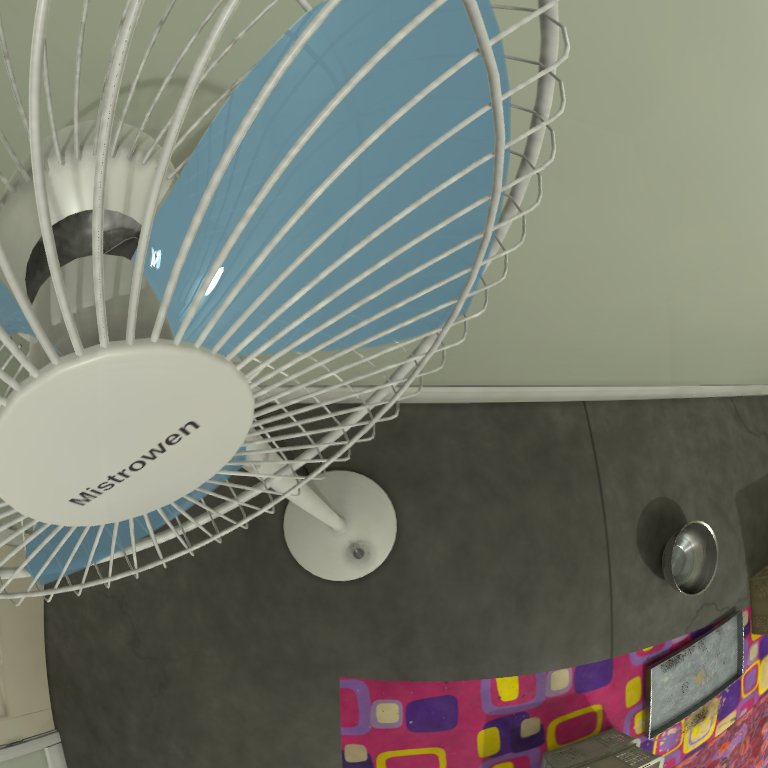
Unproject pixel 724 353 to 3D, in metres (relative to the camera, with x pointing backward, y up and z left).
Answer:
(-0.886, 0.108, -1.200)

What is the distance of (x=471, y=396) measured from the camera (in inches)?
44.44

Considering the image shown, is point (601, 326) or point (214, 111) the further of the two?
point (601, 326)

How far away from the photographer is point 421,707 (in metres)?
0.740

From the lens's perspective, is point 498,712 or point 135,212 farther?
point 498,712

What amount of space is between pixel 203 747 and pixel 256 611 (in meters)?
0.566

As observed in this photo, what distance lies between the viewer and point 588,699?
0.708 metres

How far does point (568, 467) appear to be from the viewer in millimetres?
1069

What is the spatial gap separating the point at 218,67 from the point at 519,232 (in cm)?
52.9

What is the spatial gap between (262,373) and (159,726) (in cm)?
124.8

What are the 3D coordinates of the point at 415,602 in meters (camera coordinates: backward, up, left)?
(-0.892, -0.610, -0.088)

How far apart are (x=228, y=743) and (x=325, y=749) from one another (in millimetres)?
304

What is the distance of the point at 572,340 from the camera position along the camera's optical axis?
0.861 m

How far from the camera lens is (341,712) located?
0.729m

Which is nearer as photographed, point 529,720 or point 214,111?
point 214,111

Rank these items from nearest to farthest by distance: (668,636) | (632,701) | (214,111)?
(214,111), (632,701), (668,636)

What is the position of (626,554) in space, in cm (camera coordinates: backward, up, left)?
(-92.6, -56.2, -80.0)

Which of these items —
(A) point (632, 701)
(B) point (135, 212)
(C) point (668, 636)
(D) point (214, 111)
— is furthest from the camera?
(C) point (668, 636)

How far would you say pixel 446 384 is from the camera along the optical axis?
108.3 cm

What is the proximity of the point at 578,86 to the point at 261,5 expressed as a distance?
15.77 inches

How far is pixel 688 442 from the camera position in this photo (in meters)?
1.098

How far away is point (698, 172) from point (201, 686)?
170.3 cm

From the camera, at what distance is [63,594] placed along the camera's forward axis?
2.611 ft
